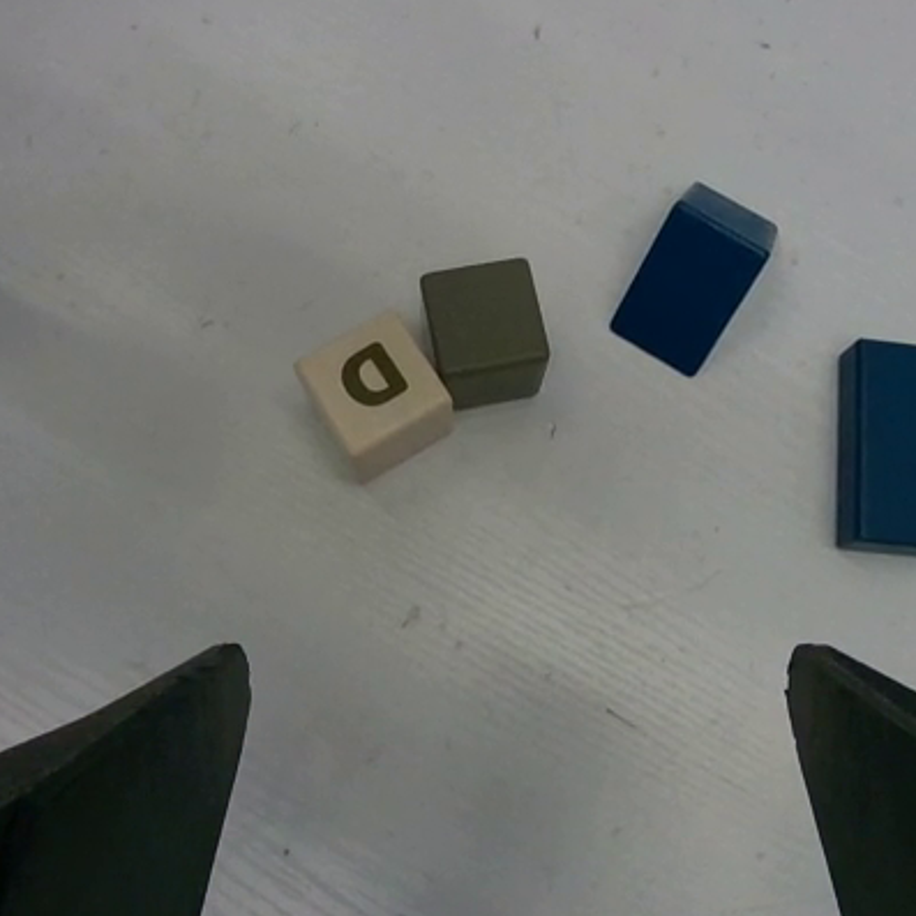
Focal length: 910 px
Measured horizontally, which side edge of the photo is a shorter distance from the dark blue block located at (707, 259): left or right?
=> right
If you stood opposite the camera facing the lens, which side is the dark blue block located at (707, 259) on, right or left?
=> left
